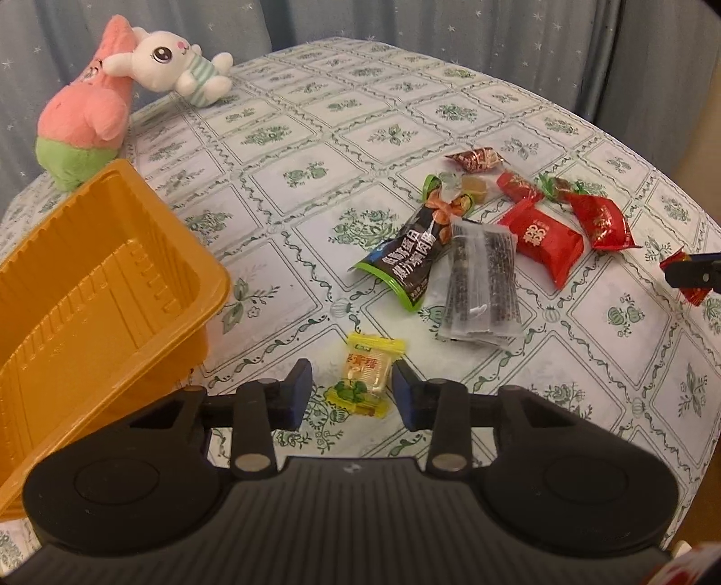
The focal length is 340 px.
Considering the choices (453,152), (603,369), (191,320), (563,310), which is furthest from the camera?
(453,152)

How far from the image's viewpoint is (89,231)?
22.3 cm

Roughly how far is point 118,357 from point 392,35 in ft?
2.974

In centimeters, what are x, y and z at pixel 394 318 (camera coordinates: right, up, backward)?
(2.5, -2.0, -19.5)

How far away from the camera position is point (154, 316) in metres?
0.206

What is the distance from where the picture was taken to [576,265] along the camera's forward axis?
0.671 feet

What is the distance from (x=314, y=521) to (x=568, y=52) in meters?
1.335

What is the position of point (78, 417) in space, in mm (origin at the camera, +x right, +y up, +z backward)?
(-120, -58, -102)

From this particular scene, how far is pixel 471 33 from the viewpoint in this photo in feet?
2.210

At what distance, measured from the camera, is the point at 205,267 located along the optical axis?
144 millimetres

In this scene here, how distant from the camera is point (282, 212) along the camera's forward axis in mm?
255

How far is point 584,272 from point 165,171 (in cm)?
40.4

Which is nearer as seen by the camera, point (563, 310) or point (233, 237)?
point (563, 310)

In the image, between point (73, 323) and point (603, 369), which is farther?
point (73, 323)

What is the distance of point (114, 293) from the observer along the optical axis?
220 millimetres

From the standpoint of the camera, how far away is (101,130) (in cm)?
26.6

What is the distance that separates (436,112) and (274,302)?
0.285 metres

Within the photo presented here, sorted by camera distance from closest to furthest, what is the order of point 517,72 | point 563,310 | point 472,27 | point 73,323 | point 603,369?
point 603,369 < point 563,310 < point 73,323 < point 472,27 < point 517,72

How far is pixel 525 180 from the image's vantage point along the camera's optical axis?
0.231 meters

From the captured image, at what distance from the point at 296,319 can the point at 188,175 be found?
211 mm

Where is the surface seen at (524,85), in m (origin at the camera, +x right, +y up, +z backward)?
(0.621, 0.719, -0.933)

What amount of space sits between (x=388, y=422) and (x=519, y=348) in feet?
0.285

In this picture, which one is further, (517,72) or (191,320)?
(517,72)
